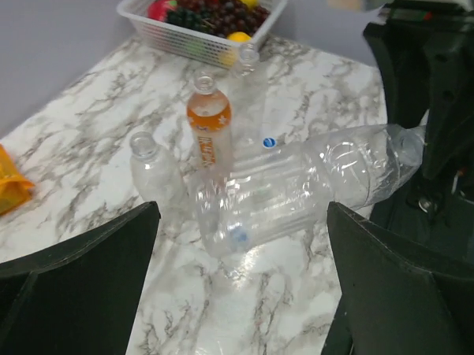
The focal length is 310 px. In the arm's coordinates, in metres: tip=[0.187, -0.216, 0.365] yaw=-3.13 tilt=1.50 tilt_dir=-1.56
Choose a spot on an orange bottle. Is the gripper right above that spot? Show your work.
Orange bottle: at (209, 109)
Going straight down, the gripper lands at: (251, 329)
Offset right in the picture ≈ -0.055 m
Offset up in the picture ≈ 0.239 m
Picture right, in the arm's axes = (cos(yaw), sin(yaw)) = (cos(-3.13), sin(-3.13)) = (-1.000, -0.012)
Picture up, in the arm's axes = (-sin(yaw), cos(yaw)) = (0.012, -1.000)
Move = offset right · picture right + offset up · picture up = -0.055 · (-1.000, -0.012) + 0.239 · (0.012, -1.000) = (0.058, -0.238) m
New position = tip + move = (0.187, -0.216) + (0.058, -0.238) = (0.245, -0.454) m
Length of the move = √(0.058² + (-0.238)²) = 0.245 m
Lined up (within 0.02 m)? 0.245 ≥ 0.02, so no
